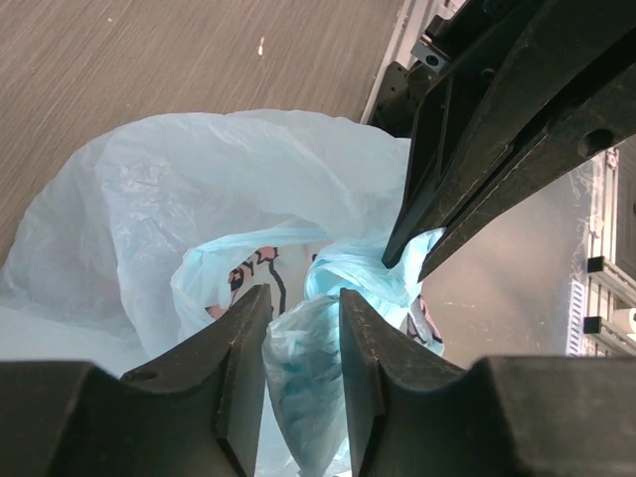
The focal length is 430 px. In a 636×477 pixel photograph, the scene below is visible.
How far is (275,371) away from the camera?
0.445ft

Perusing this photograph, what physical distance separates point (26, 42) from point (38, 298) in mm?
231

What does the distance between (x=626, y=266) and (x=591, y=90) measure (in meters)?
3.026

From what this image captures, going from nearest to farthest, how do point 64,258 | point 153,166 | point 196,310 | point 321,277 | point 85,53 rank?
point 321,277, point 196,310, point 153,166, point 64,258, point 85,53

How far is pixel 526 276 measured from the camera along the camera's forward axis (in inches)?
26.39

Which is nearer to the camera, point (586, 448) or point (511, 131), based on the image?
point (586, 448)

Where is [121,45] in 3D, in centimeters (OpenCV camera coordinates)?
(-19.6, -19.3, 42.2)

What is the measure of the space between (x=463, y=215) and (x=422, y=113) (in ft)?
0.193

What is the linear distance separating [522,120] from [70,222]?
0.351 meters

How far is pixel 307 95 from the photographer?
53.0 cm

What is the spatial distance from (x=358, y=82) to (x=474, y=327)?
36.7cm

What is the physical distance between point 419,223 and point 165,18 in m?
0.427

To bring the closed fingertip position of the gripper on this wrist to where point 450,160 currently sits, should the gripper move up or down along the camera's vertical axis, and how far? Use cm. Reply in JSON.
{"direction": "up", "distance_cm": 4.7}

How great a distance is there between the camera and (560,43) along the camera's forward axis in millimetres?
117

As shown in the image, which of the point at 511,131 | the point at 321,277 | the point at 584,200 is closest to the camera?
the point at 511,131

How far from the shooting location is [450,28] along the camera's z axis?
0.568 ft

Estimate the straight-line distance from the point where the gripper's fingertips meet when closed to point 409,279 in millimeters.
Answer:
40

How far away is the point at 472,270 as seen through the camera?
612 mm

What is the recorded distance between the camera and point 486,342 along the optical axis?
594mm

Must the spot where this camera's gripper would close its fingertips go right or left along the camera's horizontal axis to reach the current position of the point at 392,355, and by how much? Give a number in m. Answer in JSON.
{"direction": "right", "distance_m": 0.020}

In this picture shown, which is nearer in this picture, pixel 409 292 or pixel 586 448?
pixel 586 448

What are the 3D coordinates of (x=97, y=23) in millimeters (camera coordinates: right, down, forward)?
(-216, -211, 415)

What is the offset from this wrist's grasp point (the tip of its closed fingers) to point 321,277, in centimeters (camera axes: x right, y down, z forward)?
(0.7, -0.5, 0.7)

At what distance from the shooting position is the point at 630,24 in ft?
0.357

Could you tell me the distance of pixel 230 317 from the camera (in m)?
0.108

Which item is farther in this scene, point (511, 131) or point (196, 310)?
point (196, 310)

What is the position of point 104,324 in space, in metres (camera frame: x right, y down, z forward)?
(-0.174, 0.070, 0.347)
